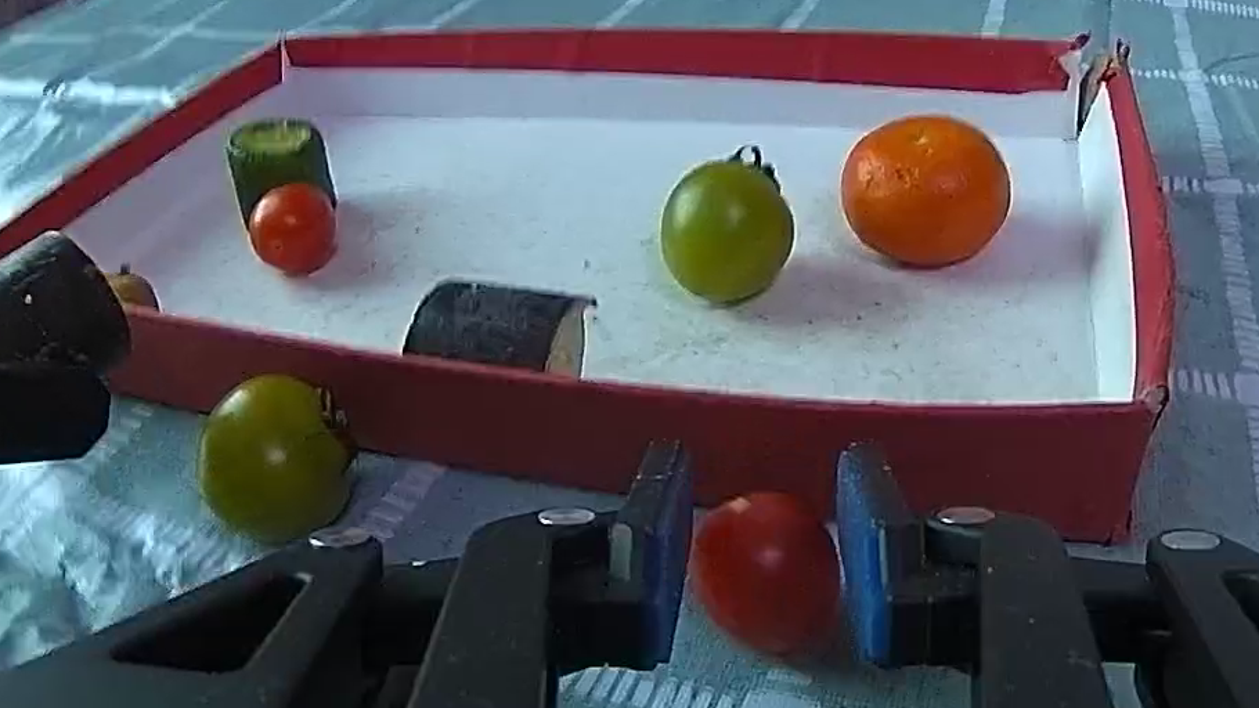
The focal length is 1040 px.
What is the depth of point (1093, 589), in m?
0.087
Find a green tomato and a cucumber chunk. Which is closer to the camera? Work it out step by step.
Green tomato: pixel (727, 230), depth ≈ 25.6 cm
Cucumber chunk: pixel (280, 158), depth ≈ 29.9 cm
Compare the depths: 25.6 < 29.9
Closer to the camera: green tomato
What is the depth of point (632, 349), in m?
0.252
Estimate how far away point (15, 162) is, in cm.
38.5
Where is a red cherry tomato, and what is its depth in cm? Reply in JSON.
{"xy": [768, 569], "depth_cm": 15.0}
